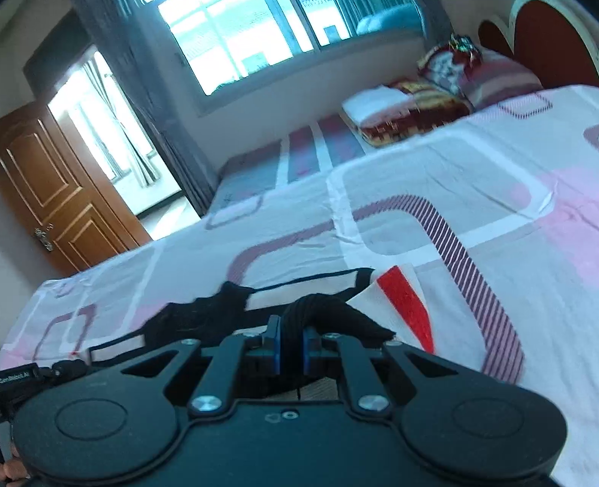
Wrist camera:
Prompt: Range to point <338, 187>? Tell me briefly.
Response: The z-distance from the camera to point <338, 187> is 15.4 inches.

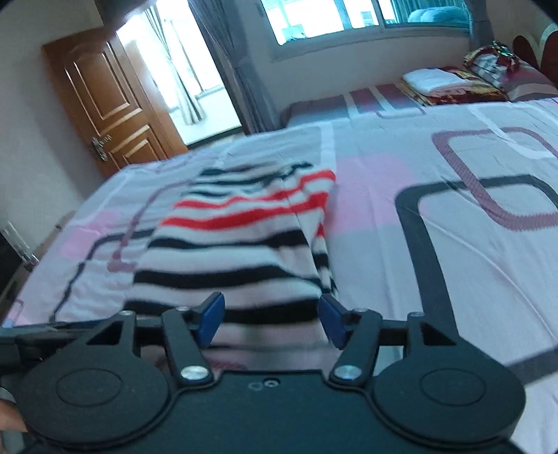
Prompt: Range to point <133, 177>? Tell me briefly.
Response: The z-distance from the camera to point <133, 177> is 24.8 inches.

